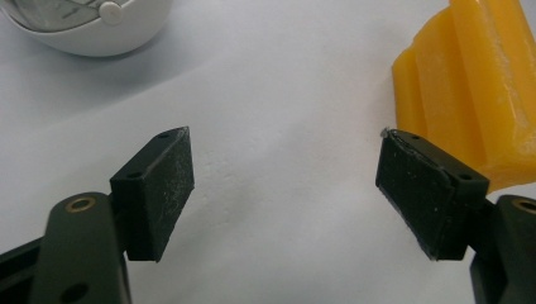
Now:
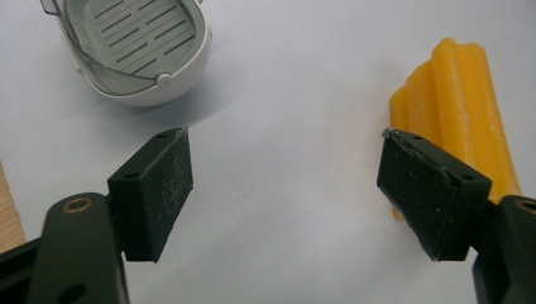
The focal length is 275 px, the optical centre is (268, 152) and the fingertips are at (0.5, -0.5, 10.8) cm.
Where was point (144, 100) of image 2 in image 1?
[89, 47]
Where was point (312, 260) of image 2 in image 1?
[305, 250]
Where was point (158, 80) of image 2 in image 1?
[101, 10]
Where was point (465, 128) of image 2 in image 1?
[506, 74]
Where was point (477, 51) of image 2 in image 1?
out of view
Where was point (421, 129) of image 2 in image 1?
[438, 88]
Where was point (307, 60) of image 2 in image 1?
[297, 18]
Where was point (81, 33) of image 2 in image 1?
out of view
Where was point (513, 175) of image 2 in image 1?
out of view
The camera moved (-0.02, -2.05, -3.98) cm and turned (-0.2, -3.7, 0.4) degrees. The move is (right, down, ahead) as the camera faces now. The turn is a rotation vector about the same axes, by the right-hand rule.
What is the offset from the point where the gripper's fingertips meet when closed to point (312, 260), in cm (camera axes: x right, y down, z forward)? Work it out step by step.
Match in image 1: (305, 250)
Lens distortion: small
With the camera's turn undone = (305, 250) rotated by (0.2, 3.7, -0.4) degrees = (324, 250)
Shift in x = 324 - 312 = 12 px
Pixels from centre = 324 - 268 = 56 px
Depth = (focal length * move right - pixels from centre * move ahead) / shift = (275 * (-0.02) - 56 * (-3.98)) / 12 = (-5.5 - (-222.88)) / 12 = 217.38 / 12 = 18.1 cm
Right of the camera = (x - centre x) * depth / focal length = (312 - 268) * 18.1 / 275 = 2.9 cm
Down from the camera = (y - centre y) * depth / focal length = (260 - 152) * 18.1 / 275 = 7.1 cm
Offset = (right, down, depth) - fingertips = (2.9, 7.1, 18.1) - (0.5, -0.5, 10.8) = (2.4, 7.6, 7.3) cm
Would closing now pinch that exact spot? no
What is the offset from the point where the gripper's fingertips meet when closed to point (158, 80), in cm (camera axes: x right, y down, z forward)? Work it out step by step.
Match in image 1: (101, 10)
Lens distortion: small
With the camera's turn undone = (101, 10) rotated by (0.2, 3.7, -0.4) degrees = (123, 15)
Shift in y = 15 - 80 = -65 px
Pixels from centre = 15 - 152 = -137 px
Depth = (focal length * move down - pixels from centre * move ahead) / shift = (275 * (-2.05) - (-137) * (-3.98)) / (-65) = (-563.75 - 545.26) / (-65) = -1109.01 / (-65) = 17.1 cm
Right of the camera = (x - centre x) * depth / focal length = (158 - 268) * 17.1 / 275 = -6.8 cm
Down from the camera = (y - centre y) * depth / focal length = (80 - 152) * 17.1 / 275 = -4.5 cm
Offset = (right, down, depth) - fingertips = (-6.8, -4.5, 17.1) - (0.5, -0.5, 10.8) = (-7.3, -4.0, 6.3) cm
Would closing now pinch that exact spot? no
